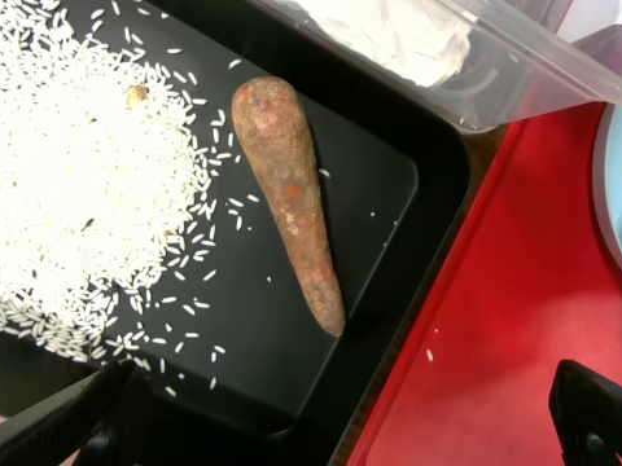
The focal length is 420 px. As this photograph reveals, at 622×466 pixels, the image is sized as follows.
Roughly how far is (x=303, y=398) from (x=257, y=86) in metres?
0.15

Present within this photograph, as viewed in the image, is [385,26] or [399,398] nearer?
[385,26]

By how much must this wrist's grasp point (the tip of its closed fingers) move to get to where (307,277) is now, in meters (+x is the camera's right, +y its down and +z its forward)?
(-0.009, -0.013, 0.104)

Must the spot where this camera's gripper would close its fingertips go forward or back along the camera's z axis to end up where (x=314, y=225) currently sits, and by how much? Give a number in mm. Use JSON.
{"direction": "forward", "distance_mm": 98}

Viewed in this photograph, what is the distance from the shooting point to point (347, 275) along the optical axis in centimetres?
21.8

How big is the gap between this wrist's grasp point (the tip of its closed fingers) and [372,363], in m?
0.10

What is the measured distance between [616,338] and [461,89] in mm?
178

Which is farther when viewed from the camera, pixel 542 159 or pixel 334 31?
pixel 542 159

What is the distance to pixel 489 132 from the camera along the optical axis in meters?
0.22

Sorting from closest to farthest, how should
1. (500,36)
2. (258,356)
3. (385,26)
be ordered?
1. (500,36)
2. (385,26)
3. (258,356)

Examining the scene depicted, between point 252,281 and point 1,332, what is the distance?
0.11 m

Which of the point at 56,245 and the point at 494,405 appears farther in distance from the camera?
the point at 494,405

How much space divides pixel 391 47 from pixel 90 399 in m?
0.18

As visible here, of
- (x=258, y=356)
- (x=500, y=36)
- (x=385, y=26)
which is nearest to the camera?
(x=500, y=36)

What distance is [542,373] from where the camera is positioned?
0.23m

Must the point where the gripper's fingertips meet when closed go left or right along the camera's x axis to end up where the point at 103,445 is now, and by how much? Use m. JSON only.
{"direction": "left", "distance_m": 0.049}

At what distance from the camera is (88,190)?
0.20 m

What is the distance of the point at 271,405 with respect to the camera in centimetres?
21.7

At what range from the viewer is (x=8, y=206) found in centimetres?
19.9

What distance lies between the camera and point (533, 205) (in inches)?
8.94

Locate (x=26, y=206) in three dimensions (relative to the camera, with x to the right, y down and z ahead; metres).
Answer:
(-0.127, -0.012, 0.200)

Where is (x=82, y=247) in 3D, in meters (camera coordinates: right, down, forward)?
(-0.105, 0.007, 0.203)

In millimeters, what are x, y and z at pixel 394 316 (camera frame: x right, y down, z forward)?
(38, 38, 188)

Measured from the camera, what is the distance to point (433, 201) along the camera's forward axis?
0.20 meters

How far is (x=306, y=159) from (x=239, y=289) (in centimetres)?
7.3

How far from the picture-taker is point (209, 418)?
0.21m

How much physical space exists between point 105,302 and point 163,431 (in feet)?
0.21
